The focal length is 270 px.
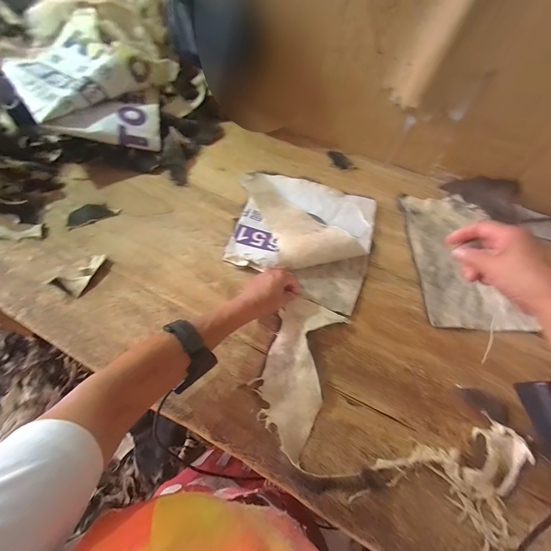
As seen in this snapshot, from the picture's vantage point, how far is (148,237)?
56.7 cm

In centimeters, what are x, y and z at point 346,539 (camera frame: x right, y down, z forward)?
(27.0, 100.0, 101.9)

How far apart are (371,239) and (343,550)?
3.890 feet

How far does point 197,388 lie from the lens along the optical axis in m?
0.414

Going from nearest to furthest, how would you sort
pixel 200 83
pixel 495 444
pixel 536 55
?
pixel 495 444 → pixel 536 55 → pixel 200 83

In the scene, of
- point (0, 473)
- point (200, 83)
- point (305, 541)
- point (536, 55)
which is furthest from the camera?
point (200, 83)

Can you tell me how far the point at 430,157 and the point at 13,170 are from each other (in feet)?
3.194

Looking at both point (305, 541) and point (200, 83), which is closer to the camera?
point (305, 541)

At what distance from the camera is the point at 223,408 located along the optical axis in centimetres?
40.0

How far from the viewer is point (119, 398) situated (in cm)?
26.2

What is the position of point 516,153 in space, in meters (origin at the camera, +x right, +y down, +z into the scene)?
(0.532, -0.268, 0.594)

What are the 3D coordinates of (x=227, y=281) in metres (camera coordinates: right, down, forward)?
(-0.094, 0.011, 0.527)

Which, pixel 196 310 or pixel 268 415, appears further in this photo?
pixel 196 310

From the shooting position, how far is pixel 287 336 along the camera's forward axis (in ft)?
1.481

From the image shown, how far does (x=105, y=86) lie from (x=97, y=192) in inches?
9.72

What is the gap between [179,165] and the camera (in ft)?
2.250

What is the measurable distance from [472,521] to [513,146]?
698mm

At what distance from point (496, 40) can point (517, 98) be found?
120 millimetres

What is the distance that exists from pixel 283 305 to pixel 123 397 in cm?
27.8

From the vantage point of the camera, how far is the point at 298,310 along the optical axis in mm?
480

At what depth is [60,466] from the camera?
192 mm

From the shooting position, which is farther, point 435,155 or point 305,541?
point 435,155

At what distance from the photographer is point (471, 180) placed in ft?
2.209
